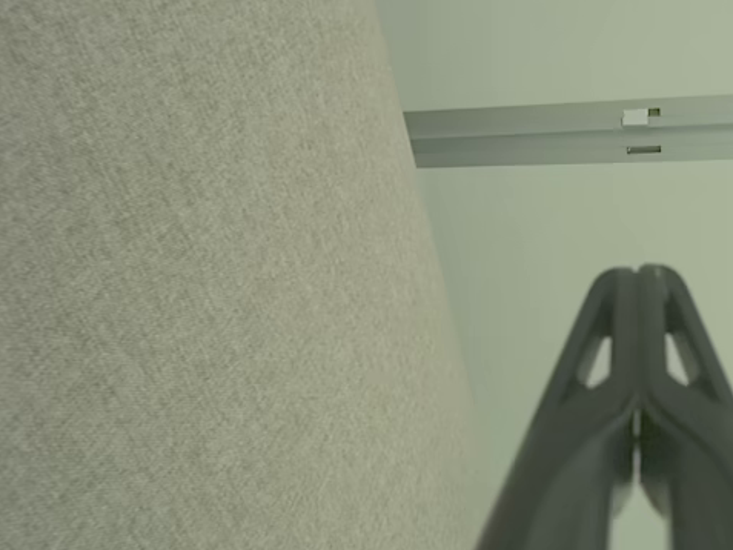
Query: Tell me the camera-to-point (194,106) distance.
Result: approx. 0.248 m
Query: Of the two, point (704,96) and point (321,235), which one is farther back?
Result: point (704,96)
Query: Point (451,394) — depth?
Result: approx. 0.476 m
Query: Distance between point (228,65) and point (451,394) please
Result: approx. 0.273 m
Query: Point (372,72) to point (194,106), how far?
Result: approx. 0.148 m
